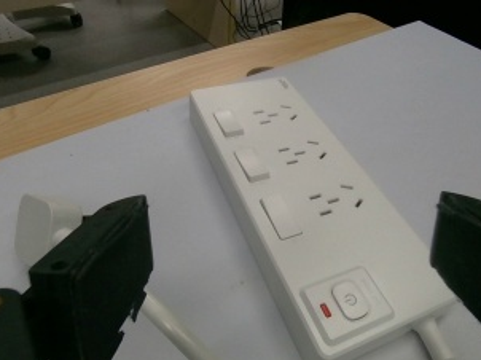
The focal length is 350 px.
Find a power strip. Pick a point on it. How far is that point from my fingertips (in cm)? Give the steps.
Where the fingertips would meet: pixel (284, 214), depth ≈ 11.4 cm
Power strip: pixel (357, 287), depth ≈ 17.0 cm
Ahead = object depth - fingertip depth = 17.0 - 11.4 = 5.6 cm
Right of the fingertips ≈ 4.1 cm
Down from the fingertips ≈ 4.0 cm
Straight-line distance = √(ahead² + right² + down²) = √(5.6² + 4.1² + 4.0²) = 8.0 cm
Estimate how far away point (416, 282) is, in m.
0.177
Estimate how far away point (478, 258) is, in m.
0.077
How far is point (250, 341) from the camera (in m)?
0.175
